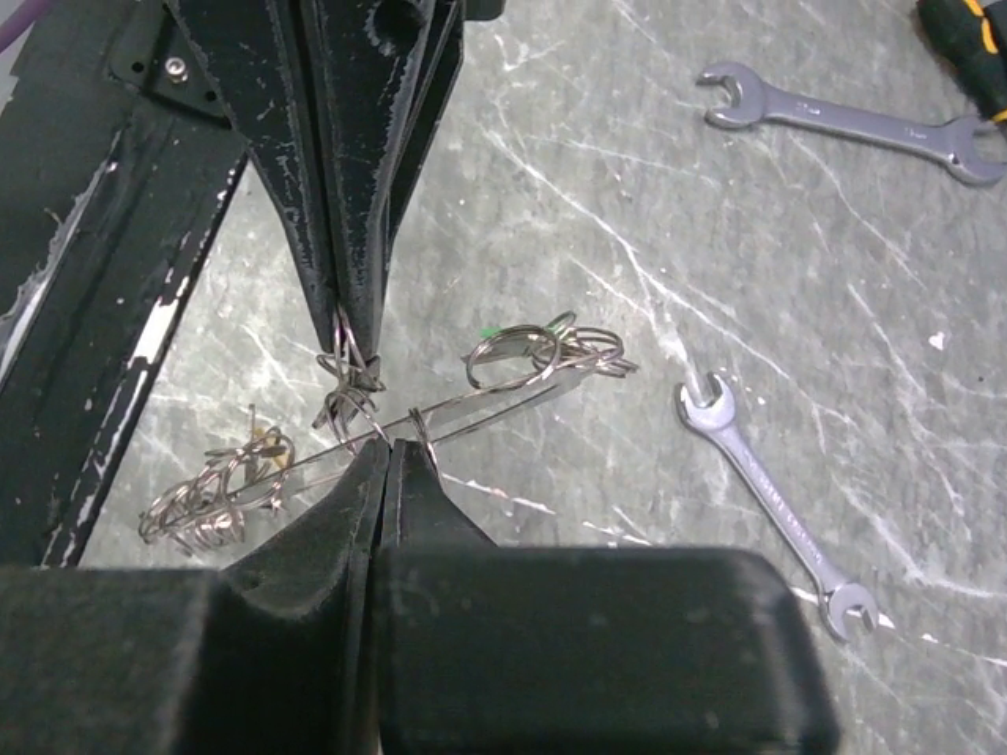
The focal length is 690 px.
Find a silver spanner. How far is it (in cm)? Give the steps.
Position in the image: (708, 420)
Edges: (706, 405), (847, 610)
Size in the image = √((847 − 706)² + (610 − 405)²) = 249 px
Actual size ≈ 13.8 cm
Depth = focal length × actual size / size in the image = 690 × 13.8 / 249 = 38.2 cm
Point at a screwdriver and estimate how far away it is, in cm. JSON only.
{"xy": [968, 41], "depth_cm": 45.0}
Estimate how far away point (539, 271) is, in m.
0.39
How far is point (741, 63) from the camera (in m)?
0.44
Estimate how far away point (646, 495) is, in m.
0.38
